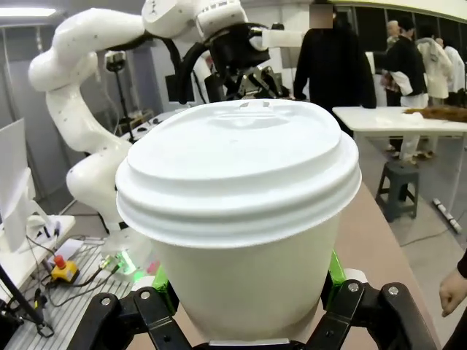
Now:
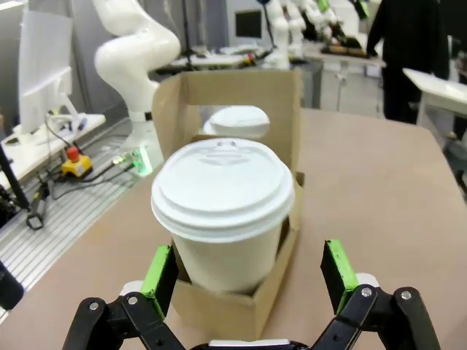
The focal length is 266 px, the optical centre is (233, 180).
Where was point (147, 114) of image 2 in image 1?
[121, 223]
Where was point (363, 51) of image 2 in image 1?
[290, 97]
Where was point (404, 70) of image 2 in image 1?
[334, 110]
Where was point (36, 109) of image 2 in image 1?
[17, 226]
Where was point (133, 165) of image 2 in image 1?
[117, 266]
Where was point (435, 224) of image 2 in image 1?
[374, 273]
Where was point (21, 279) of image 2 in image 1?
out of view
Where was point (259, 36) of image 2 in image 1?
[193, 99]
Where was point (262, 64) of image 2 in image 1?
hidden
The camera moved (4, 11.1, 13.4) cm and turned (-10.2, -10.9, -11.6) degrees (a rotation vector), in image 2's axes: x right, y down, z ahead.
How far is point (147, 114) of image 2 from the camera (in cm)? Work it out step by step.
Match in image 1: (121, 223)
Lens distortion: too large to triangulate
Depth ≈ 66.7 cm
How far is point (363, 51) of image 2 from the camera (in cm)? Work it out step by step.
Match in image 1: (290, 97)
Lens distortion: too large to triangulate
Depth ≈ 171.1 cm
